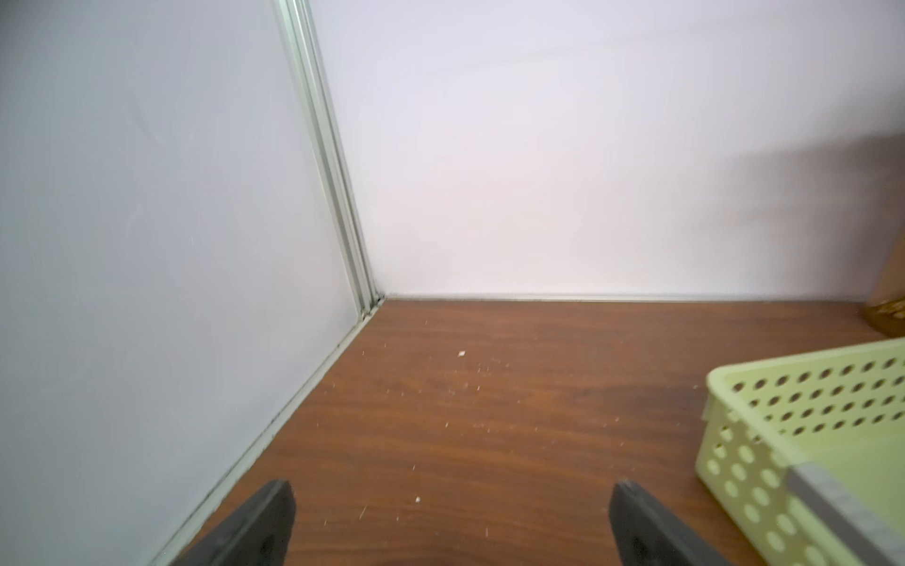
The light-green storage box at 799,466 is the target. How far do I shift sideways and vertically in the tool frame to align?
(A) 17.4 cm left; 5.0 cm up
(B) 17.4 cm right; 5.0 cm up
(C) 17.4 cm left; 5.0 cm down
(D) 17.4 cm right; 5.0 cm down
D
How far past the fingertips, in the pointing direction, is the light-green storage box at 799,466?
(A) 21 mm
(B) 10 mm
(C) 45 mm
C
